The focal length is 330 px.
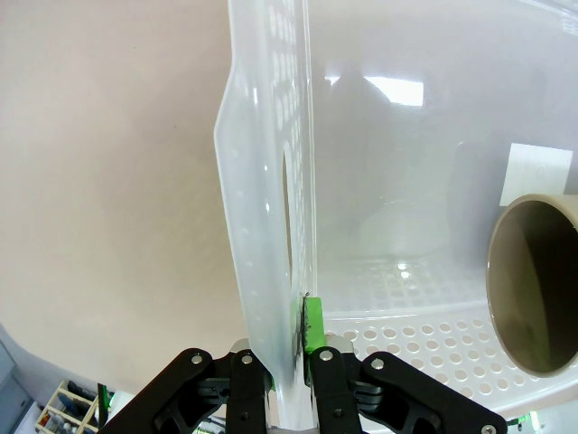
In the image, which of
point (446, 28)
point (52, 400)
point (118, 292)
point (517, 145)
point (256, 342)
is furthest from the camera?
point (52, 400)

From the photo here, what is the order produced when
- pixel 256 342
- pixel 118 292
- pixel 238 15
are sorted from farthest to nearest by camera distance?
pixel 118 292 → pixel 256 342 → pixel 238 15

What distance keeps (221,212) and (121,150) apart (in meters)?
0.07

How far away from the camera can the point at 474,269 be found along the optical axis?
19.9cm

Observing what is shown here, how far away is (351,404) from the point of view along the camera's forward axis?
78 millimetres

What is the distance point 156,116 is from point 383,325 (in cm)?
19.3

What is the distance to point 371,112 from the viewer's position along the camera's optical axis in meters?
0.16

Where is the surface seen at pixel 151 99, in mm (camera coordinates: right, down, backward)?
(-76, -67, -162)

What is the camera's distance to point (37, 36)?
0.15 meters

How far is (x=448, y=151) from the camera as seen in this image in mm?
168

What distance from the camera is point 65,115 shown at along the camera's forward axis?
0.17m

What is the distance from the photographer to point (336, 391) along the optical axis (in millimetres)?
83

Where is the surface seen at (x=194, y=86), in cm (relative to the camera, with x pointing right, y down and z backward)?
(-4.9, -7.0, -15.6)

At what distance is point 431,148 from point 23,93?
277mm

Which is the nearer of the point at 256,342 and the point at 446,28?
the point at 256,342

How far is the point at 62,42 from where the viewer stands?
14.8 cm

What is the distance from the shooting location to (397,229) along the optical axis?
7.67 inches

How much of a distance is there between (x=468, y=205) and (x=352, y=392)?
0.15 meters

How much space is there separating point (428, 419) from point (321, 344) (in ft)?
0.15

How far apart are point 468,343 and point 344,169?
0.471ft

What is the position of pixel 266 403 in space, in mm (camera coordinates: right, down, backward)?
(-6, 53, -85)

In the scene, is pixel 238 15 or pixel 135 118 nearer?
pixel 238 15

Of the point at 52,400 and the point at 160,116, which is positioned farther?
the point at 52,400
